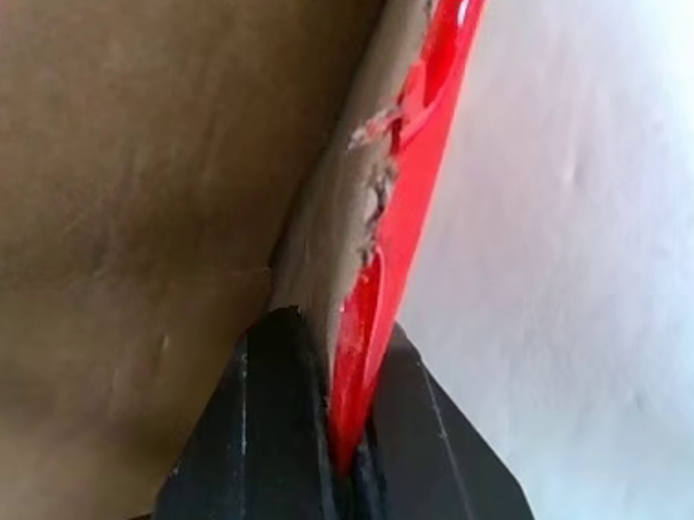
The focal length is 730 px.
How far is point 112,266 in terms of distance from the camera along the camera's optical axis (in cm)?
8.4

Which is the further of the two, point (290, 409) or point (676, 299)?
point (676, 299)

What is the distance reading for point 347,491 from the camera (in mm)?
66

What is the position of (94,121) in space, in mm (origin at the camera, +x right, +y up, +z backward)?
(-28, 15, -76)

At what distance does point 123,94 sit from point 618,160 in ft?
0.219

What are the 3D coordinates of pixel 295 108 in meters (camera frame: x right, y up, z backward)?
(-0.007, 0.020, -0.096)

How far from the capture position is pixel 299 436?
63 mm

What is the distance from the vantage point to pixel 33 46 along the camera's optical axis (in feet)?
0.227

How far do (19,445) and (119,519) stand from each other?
0.026 m

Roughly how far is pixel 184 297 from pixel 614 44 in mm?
69

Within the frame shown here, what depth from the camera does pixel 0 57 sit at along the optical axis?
68mm

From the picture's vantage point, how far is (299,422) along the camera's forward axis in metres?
0.065

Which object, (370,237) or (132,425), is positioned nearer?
(370,237)

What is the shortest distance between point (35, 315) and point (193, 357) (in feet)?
0.087

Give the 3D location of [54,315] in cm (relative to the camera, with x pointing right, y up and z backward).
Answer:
(-3.5, -0.7, -8.2)

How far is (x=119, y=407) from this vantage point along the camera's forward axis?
0.097 m

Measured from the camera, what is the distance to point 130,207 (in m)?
0.084

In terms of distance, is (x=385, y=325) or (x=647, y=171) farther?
(x=647, y=171)

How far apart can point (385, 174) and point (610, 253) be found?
49mm

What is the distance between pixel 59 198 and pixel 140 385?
3.2 cm

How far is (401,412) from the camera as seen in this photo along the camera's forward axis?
2.69 inches
